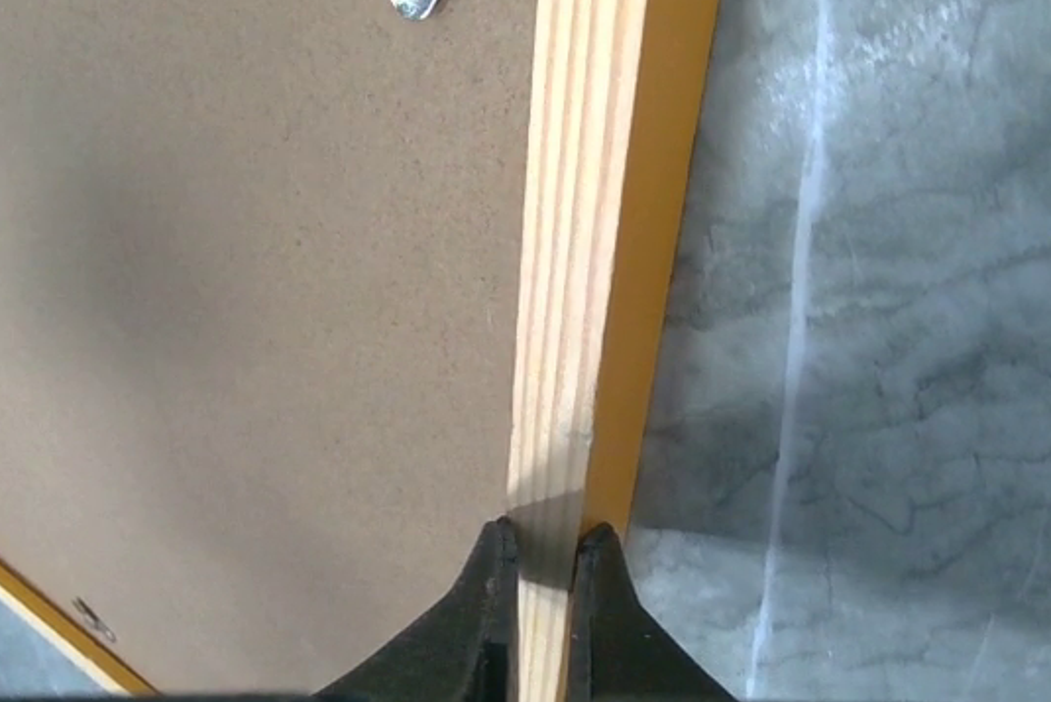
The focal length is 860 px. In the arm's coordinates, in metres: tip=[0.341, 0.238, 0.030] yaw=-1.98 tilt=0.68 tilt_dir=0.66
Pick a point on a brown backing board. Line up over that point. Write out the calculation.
Brown backing board: pixel (167, 174)
Where the gripper would land: (604, 504)
Gap right in the picture ~ -0.112 m
Gap up in the picture ~ 0.046 m
Picture right, in the arm's axes = (cos(yaw), sin(yaw)) = (cos(-1.98), sin(-1.98)) = (-0.398, -0.917)
Picture up, in the arm's axes = (-sin(yaw), cos(yaw)) = (0.917, -0.398)
Move = gap right * picture right + gap up * picture up = -0.112 * (-0.398, -0.917) + 0.046 * (0.917, -0.398) = (0.087, 0.084) m
Target = tip + move = (0.341, 0.238) + (0.087, 0.084) = (0.428, 0.322) m
Length of the move = sqrt(0.087**2 + 0.084**2) = 0.121 m
Lined up to begin with (within 0.02 m)? 0.121 >= 0.02, so no
